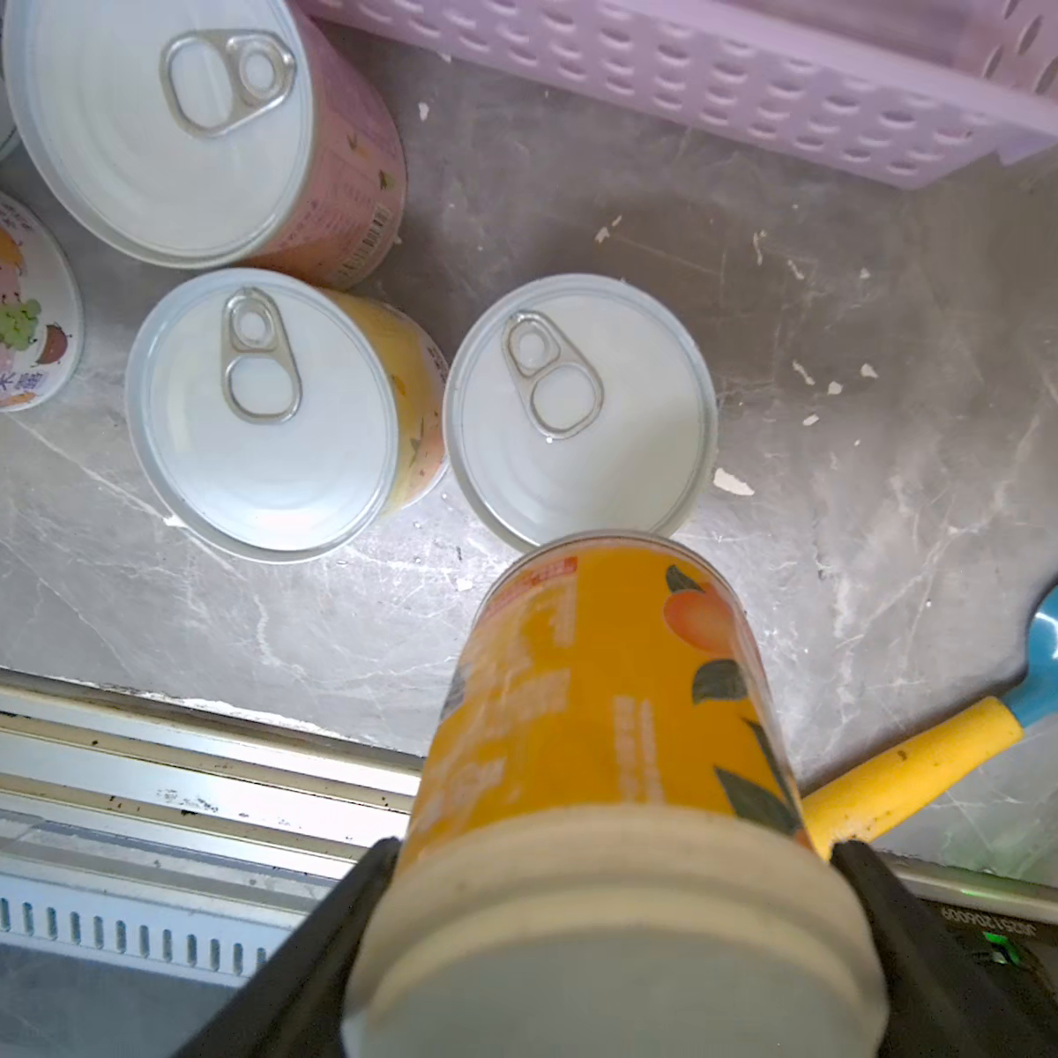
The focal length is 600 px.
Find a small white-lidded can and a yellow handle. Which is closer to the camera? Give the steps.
Small white-lidded can: pixel (577, 391), depth ≈ 16.4 cm
Yellow handle: pixel (895, 784), depth ≈ 23.8 cm
Comparison: 16.4 < 23.8
Closer to the camera: small white-lidded can
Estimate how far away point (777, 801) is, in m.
0.077
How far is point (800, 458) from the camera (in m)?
0.226
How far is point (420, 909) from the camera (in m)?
0.067
